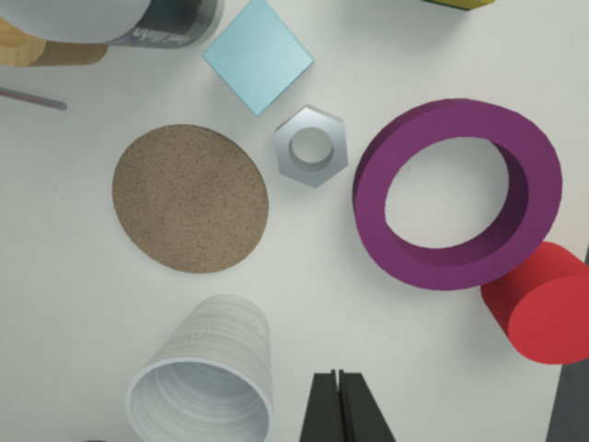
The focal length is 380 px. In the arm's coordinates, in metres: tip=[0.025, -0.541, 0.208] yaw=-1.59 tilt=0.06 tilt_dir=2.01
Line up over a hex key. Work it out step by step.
Hex key: at (33, 99)
Going straight down, the gripper lands at: (329, 219)
Gap right in the image ≈ -0.172 m
Gap up in the image ≈ 0.076 m
Image right, in the arm's axes = (cos(yaw), sin(yaw)) = (cos(-1.59), sin(-1.59)) = (-0.019, -1.000)
Image up, in the arm's axes = (-sin(yaw), cos(yaw)) = (1.000, -0.019)
Move = gap right × image right + gap up × image up = -0.172 × (-0.019, -1.000) + 0.076 × (1.000, -0.019) = (0.079, 0.171) m
New position = tip + move = (0.025, -0.541) + (0.079, 0.171) = (0.104, -0.370) m
Distance to move = √(0.079² + 0.171²) = 0.188 m
Already lined up (within 0.02 m)? 0.188 ≥ 0.02, so no
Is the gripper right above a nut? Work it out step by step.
Nut: at (307, 168)
Going straight down, the gripper lands at: (329, 219)
Gap right in the image ≈ -0.013 m
Gap up in the image ≈ 0.037 m
Image right, in the arm's axes = (cos(yaw), sin(yaw)) = (cos(-1.59), sin(-1.59)) = (-0.019, -1.000)
Image up, in the arm's axes = (-sin(yaw), cos(yaw)) = (1.000, -0.019)
Move = gap right × image right + gap up × image up = -0.013 × (-0.019, -1.000) + 0.037 × (1.000, -0.019) = (0.037, 0.012) m
New position = tip + move = (0.025, -0.541) + (0.037, 0.012) = (0.062, -0.529) m
Distance to move = √(0.037² + 0.012²) = 0.039 m
Lined up (within 0.02 m)? 0.039 ≥ 0.02, so no
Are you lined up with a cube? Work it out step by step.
Cube: at (258, 56)
Going straight down, the gripper lands at: (329, 219)
Gap right in the image ≈ -0.034 m
Gap up in the image ≈ 0.096 m
Image right, in the arm's axes = (cos(yaw), sin(yaw)) = (cos(-1.59), sin(-1.59)) = (-0.019, -1.000)
Image up, in the arm's axes = (-sin(yaw), cos(yaw)) = (1.000, -0.019)
Move = gap right × image right + gap up × image up = -0.034 × (-0.019, -1.000) + 0.096 × (1.000, -0.019) = (0.097, 0.032) m
New position = tip + move = (0.025, -0.541) + (0.097, 0.032) = (0.122, -0.509) m
Distance to move = √(0.097² + 0.032²) = 0.102 m
Lined up (within 0.02 m)? 0.102 ≥ 0.02, so no
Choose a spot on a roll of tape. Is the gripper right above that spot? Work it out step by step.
Roll of tape: at (505, 231)
Going straight down, the gripper lands at: (329, 219)
Gap right in the image ≈ 0.102 m
Gap up in the image ≈ 0.000 m
Image right, in the arm's axes = (cos(yaw), sin(yaw)) = (cos(-1.59), sin(-1.59)) = (-0.019, -1.000)
Image up, in the arm's axes = (-sin(yaw), cos(yaw)) = (1.000, -0.019)
Move = gap right × image right + gap up × image up = 0.102 × (-0.019, -1.000) + 0.000 × (1.000, -0.019) = (-0.002, -0.102) m
New position = tip + move = (0.025, -0.541) + (-0.002, -0.102) = (0.023, -0.643) m
Distance to move = √((-0.002)² + (-0.102)²) = 0.102 m
Lined up (within 0.02 m)? 0.102 ≥ 0.02, so no
